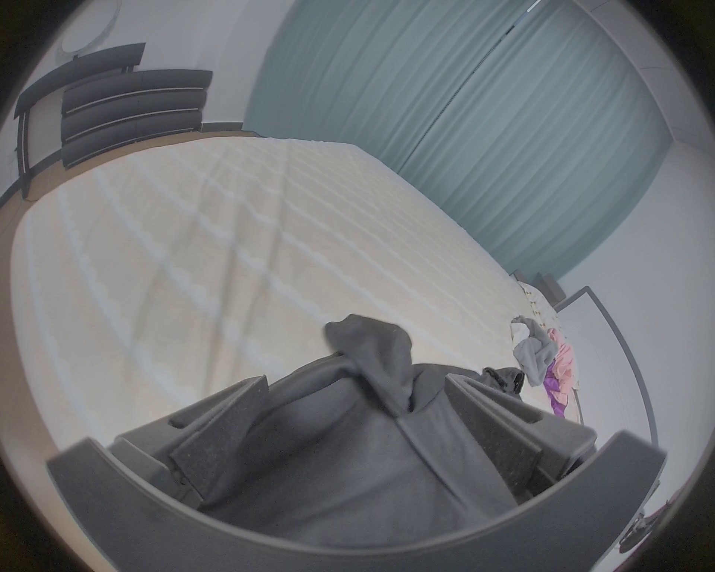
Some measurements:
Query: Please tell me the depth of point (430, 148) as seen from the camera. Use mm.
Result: Roughly 1142 mm.
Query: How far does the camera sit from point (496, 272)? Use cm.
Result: It's roughly 90.7 cm from the lens.
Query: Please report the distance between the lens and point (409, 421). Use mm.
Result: Roughly 182 mm.
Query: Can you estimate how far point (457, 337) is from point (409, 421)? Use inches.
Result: Roughly 8.3 in.
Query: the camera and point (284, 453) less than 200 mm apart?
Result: yep
